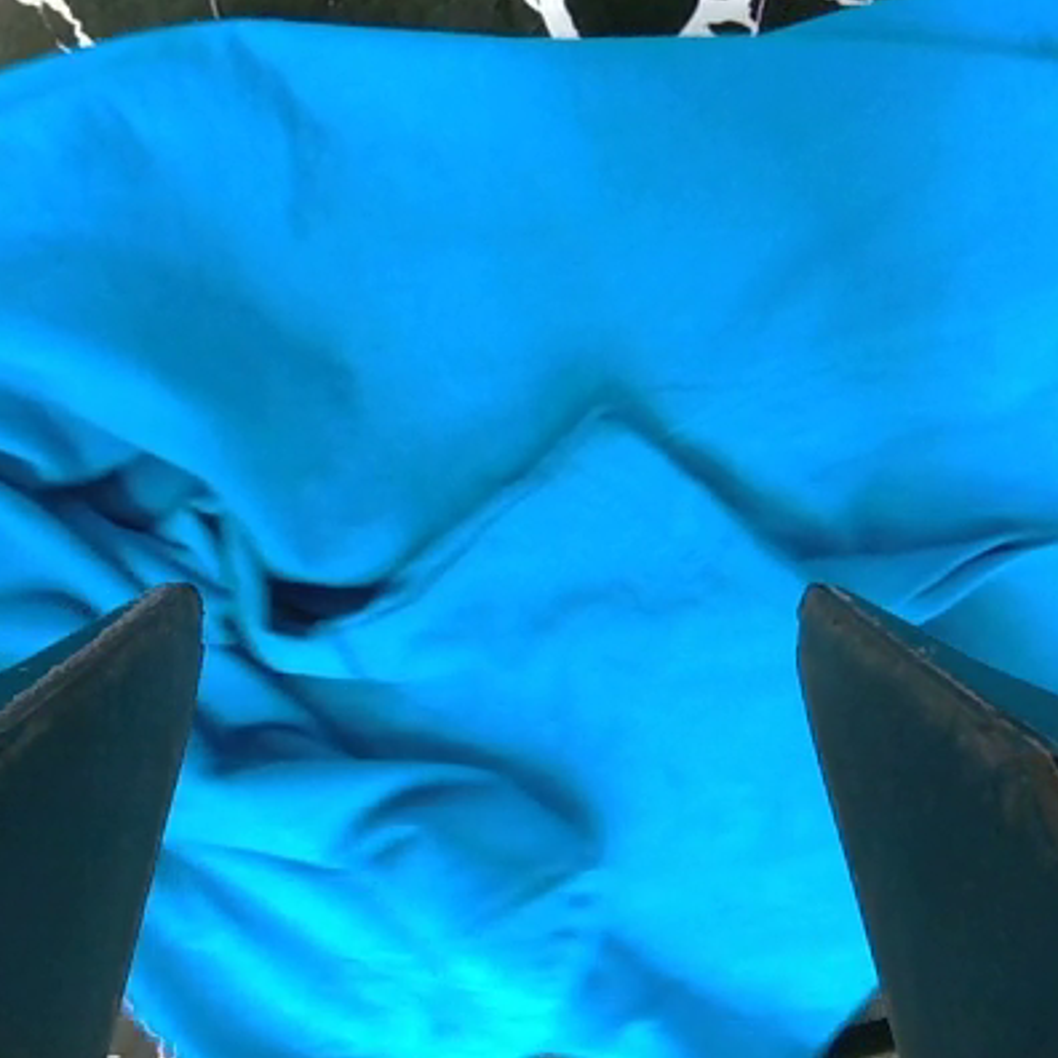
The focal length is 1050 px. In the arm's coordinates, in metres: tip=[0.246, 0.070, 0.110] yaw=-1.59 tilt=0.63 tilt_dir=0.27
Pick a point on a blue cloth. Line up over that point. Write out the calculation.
Blue cloth: at (500, 364)
Spot straight below the gripper: (580, 458)
Offset right in the image ≈ -0.018 m
Offset up in the image ≈ 0.020 m
Image right, in the arm's axes = (cos(yaw), sin(yaw)) = (cos(-1.59), sin(-1.59)) = (-0.019, -1.000)
Image up, in the arm's axes = (-sin(yaw), cos(yaw)) = (1.000, -0.019)
Move = offset right × image right + offset up × image up = -0.018 × (-0.019, -1.000) + 0.020 × (1.000, -0.019) = (0.020, 0.018) m
Target = tip + move = (0.246, 0.070) + (0.020, 0.018) = (0.266, 0.088) m
Distance to move = √(0.020² + 0.018²) = 0.027 m
Lined up before moving (within 0.02 m)? 0.027 ≥ 0.02, so no
